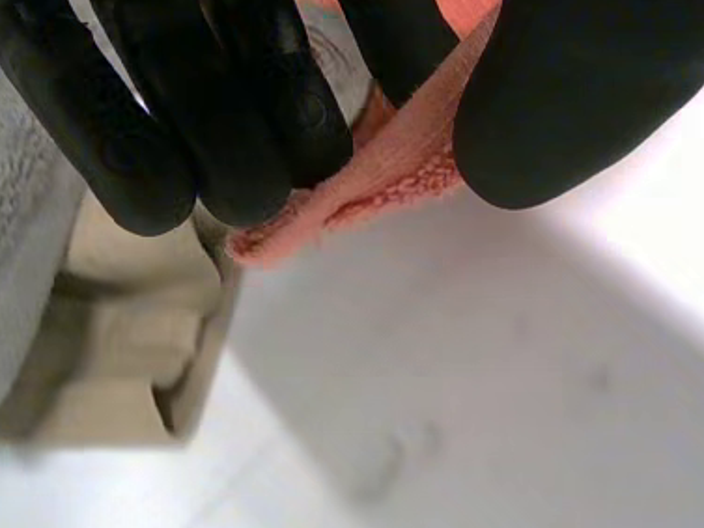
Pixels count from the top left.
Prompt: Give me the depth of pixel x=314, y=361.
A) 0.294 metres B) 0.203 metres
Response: B

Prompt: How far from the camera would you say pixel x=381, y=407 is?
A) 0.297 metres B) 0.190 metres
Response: B

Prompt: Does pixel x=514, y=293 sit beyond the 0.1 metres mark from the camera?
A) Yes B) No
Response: A

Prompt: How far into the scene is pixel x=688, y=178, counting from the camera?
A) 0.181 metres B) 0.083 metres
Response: A

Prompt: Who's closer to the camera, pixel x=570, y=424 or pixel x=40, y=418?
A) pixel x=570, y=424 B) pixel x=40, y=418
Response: A

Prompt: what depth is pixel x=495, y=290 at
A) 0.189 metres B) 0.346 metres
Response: A

